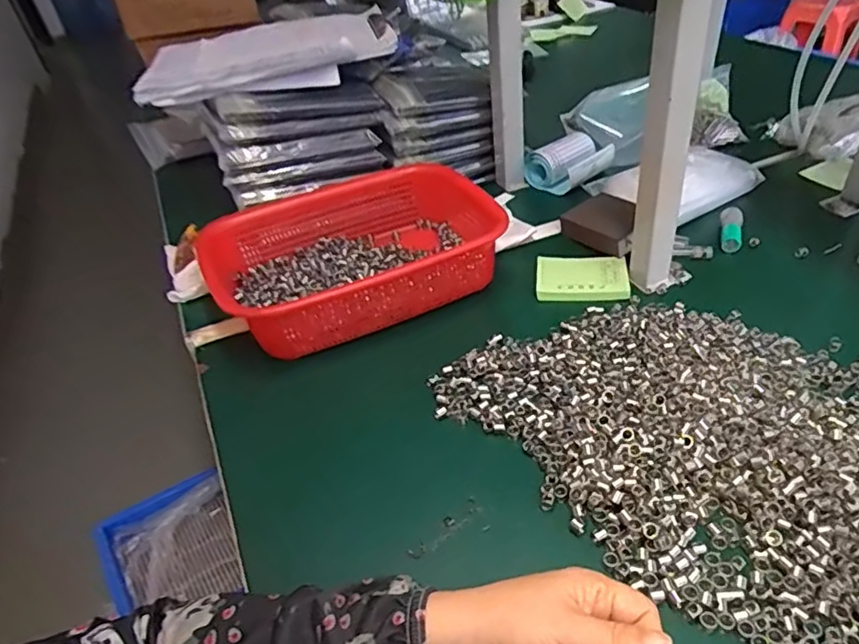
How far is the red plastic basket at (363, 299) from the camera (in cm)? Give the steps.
Opposite edges: (213, 300), (506, 211)
Real size ≈ 31.8 cm
Size in pixels = √((506 - 213)² + (300 - 211)²) = 306 px
Focal length ≈ 590 px
Distance = focal length × real size / size in pixels = 590 × 31.8 / 306 = 61.3 cm
